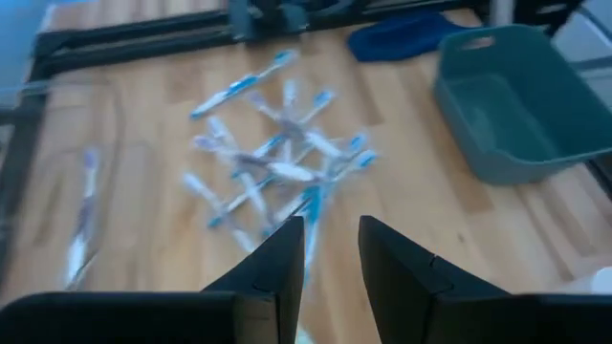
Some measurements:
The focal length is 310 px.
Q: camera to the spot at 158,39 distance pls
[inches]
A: 20 in.
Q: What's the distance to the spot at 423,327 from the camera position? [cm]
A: 6 cm.
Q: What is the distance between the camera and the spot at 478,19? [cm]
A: 54 cm.
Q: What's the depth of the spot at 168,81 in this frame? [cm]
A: 49 cm.
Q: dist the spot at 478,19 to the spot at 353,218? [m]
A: 0.44 m.
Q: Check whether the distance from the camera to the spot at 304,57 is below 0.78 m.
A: Yes.
